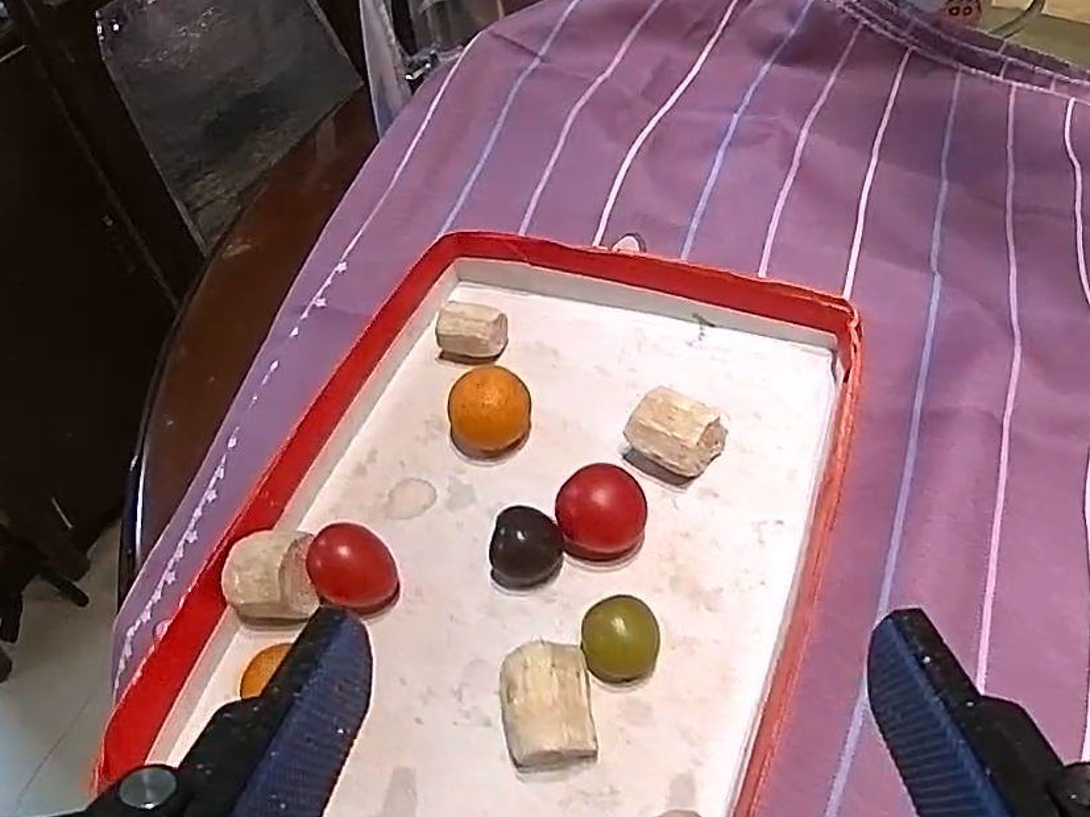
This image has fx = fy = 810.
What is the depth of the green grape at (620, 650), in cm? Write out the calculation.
Real size ≈ 3.0 cm
Edges: (620, 594), (620, 684)
Apparent size = 684 − 594 = 90 px
Depth = focal length × real size ÷ apparent size = 810 × 3.0 ÷ 90 = 27.0 cm
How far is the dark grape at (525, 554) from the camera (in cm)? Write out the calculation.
Real size ≈ 3.0 cm
Edges: (521, 505), (528, 589)
Apparent size = √((528 − 521)² + (589 − 505)²) = 84 px
Depth = focal length × real size ÷ apparent size = 810 × 3.0 ÷ 84 = 28.9 cm
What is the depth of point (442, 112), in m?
0.441
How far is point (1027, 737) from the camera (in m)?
0.081
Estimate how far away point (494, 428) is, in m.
0.315
